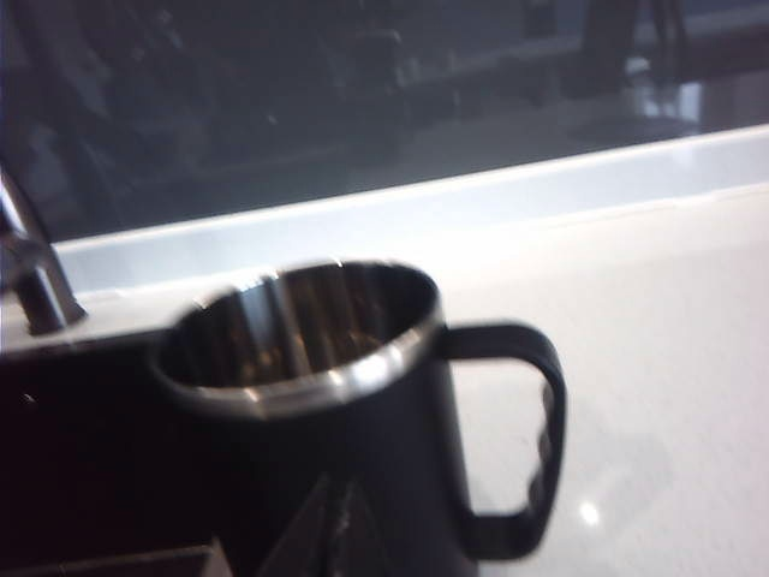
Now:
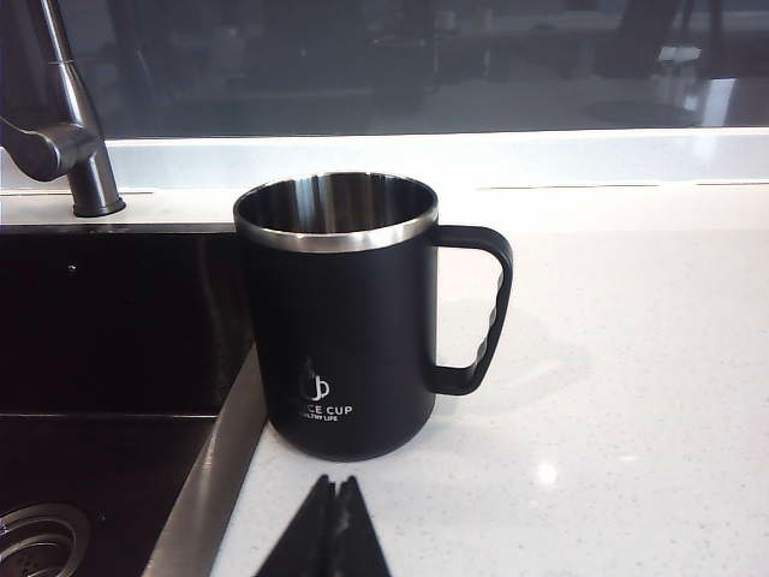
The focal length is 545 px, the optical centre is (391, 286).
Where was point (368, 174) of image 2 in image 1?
[340, 266]
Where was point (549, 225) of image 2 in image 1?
[566, 271]
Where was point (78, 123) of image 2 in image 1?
[19, 231]
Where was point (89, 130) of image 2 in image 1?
[33, 238]
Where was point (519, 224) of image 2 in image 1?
[532, 274]
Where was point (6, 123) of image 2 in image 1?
out of view
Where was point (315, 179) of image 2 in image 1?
[268, 286]
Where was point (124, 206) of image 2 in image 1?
[85, 315]
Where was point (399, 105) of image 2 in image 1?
[376, 160]
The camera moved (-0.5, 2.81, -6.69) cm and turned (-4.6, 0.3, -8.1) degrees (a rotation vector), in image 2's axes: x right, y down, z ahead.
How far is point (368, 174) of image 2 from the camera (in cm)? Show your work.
Same point in image 1: (340, 266)
Lens distortion: small
Corrected for the turn = (340, 266) rotated by (4.6, -0.3, 8.1) degrees = (343, 215)
Shift in y = 215 − 174 = 41 px
Pixels from centre = 215 − 286 = -71 px
Depth = (focal length × move down − pixels from centre × move ahead) ÷ shift = (545 × 2.81 − (-71) × (-6.69)) ÷ 41 = (1531.45 − 474.99) ÷ 41 = 1056.46 ÷ 41 = 25.8 cm
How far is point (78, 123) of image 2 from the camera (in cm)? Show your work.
Same point in image 1: (19, 231)
Lens distortion: small
Corrected for the turn = (19, 231) rotated by (4.6, -0.3, 8.1) degrees = (24, 133)
Shift in x = 24 − 78 = -54 px
Pixels from centre = 24 − 391 = -367 px
Depth = (focal length × move right − pixels from centre × move ahead) ÷ shift = (545 × (-0.5) − (-367) × (-6.69)) ÷ (-54) = (-272.5 − 2455.23) ÷ (-54) = -2727.73 ÷ (-54) = 50.5 cm
